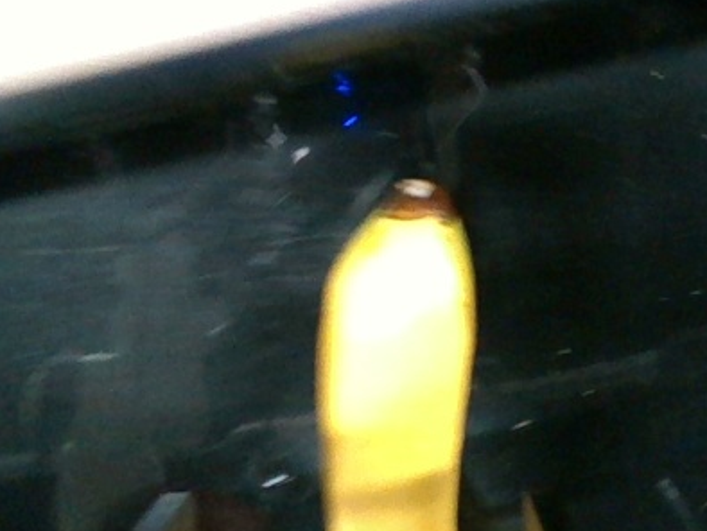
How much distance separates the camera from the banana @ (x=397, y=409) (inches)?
6.5 inches.
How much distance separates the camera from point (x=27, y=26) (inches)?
6.5 inches.
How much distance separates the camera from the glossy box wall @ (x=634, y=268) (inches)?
7.5 inches.
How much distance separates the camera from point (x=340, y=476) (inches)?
6.9 inches.
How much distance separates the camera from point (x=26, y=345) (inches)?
7.9 inches.
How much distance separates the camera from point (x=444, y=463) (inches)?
6.9 inches.
